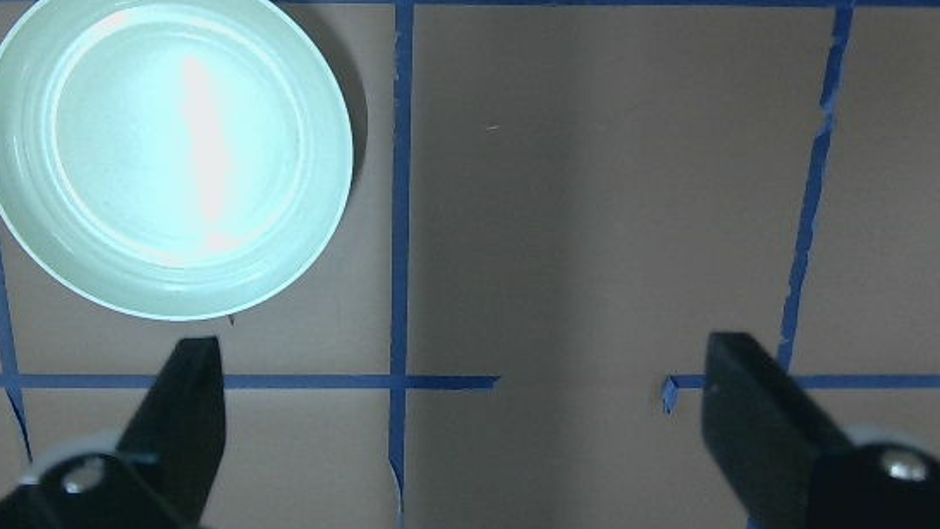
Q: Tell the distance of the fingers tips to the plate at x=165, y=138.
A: 326 millimeters from the fingertips.
